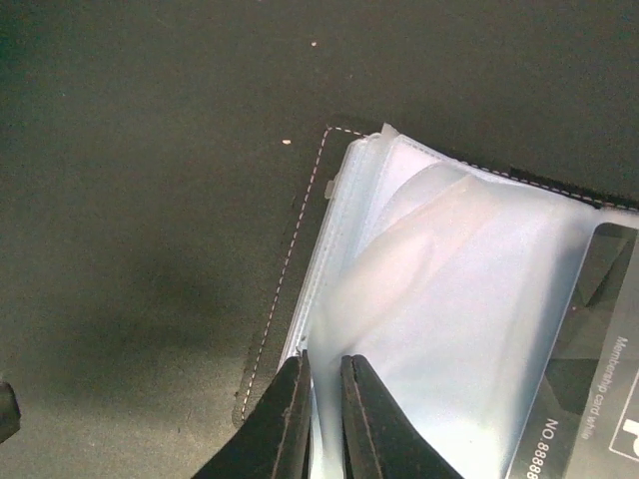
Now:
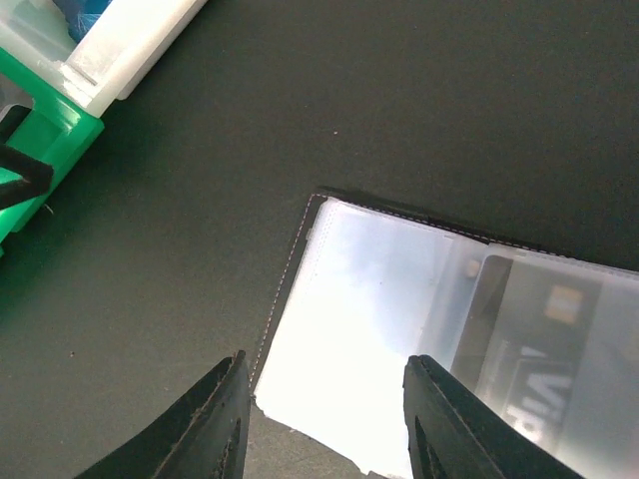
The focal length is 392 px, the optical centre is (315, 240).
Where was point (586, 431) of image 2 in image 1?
out of view
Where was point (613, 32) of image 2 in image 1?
out of view
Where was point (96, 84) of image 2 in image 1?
out of view
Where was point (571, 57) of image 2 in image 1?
out of view
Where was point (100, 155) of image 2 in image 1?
out of view
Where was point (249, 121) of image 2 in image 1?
[167, 21]
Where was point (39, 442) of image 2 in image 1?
out of view
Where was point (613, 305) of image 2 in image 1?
out of view
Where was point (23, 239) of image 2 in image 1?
out of view
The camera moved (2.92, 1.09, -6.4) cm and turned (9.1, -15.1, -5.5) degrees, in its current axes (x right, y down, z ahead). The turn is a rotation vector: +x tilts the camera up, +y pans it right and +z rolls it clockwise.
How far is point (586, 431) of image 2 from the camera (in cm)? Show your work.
Same point in image 1: out of view, so can't triangulate
Depth ≈ 11.9 cm
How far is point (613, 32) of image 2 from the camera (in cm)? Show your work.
Same point in image 1: out of view, so can't triangulate
Depth ≈ 14.8 cm
